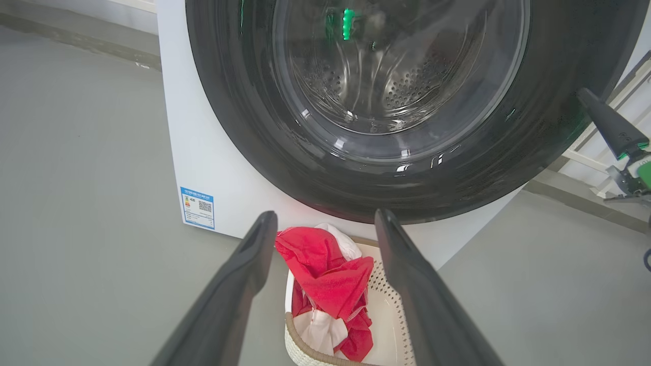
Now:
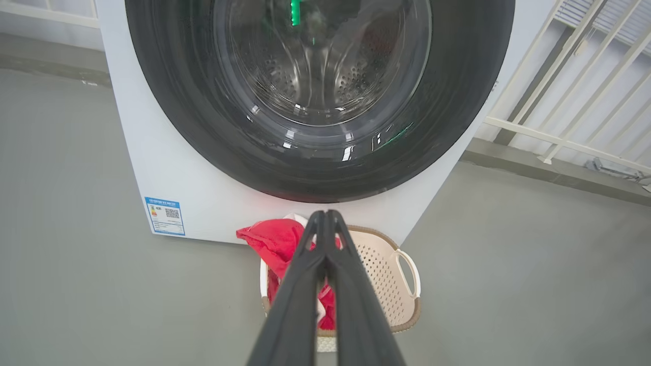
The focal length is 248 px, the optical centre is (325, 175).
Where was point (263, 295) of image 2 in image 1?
[287, 310]
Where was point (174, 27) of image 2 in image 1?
[233, 17]
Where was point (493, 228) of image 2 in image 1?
[536, 264]
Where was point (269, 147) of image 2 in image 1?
[314, 153]
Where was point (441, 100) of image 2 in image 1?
[520, 126]
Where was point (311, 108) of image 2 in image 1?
[360, 115]
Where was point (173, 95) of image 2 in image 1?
[222, 89]
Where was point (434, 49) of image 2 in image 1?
[522, 65]
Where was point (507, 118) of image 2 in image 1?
hidden
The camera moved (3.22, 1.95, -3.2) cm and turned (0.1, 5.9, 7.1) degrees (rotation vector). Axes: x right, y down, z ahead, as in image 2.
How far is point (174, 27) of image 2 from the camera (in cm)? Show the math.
Match in image 1: (233, 17)
Lens distortion: small
Corrected for the turn = (233, 17) rotated by (-0.1, -5.9, -7.1) degrees = (183, 25)
Disparity in x = 183 - 174 = 9 px, too small to triangulate
Depth ≈ 29.9 cm
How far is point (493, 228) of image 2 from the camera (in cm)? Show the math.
Match in image 1: (536, 264)
Lens distortion: too large to triangulate
Depth ≈ 90.3 cm
